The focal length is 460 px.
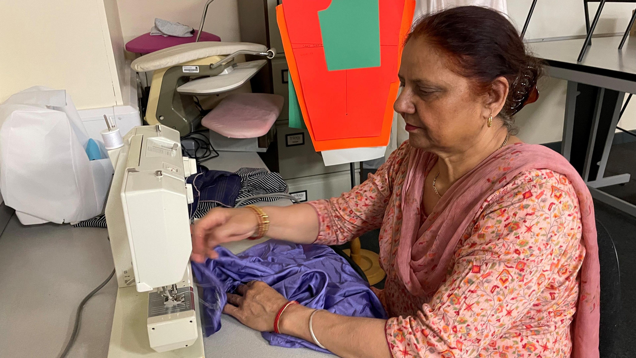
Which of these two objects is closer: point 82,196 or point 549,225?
point 549,225

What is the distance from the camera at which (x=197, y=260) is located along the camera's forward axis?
0.82 m

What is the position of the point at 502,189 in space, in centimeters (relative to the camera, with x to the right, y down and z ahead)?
(30, 2, 75)

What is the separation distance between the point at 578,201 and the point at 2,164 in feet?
3.82

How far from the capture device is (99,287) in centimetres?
88

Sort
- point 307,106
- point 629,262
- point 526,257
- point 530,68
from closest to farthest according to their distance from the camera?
point 526,257
point 530,68
point 307,106
point 629,262

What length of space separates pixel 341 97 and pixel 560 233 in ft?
3.28

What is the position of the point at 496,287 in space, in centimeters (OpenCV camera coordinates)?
(27, 16, 68)

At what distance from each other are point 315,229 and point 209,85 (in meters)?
0.61

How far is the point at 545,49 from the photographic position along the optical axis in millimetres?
2346

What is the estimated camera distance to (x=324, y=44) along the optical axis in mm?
1529

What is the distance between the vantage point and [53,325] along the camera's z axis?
0.80 metres

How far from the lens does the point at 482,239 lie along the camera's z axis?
0.73 meters

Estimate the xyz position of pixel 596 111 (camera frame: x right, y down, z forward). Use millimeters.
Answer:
(1562, -380, 2557)

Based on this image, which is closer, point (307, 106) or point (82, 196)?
point (82, 196)

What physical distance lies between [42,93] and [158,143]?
56 cm

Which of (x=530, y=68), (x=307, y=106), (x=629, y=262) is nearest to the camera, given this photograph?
(x=530, y=68)

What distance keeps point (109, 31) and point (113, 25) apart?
1.21ft

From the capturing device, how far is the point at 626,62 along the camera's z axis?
1830 millimetres

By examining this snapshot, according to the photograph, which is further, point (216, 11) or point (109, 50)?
point (216, 11)

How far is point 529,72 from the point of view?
858 millimetres

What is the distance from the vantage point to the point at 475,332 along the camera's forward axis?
69 centimetres

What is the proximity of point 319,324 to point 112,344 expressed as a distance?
1.03 feet
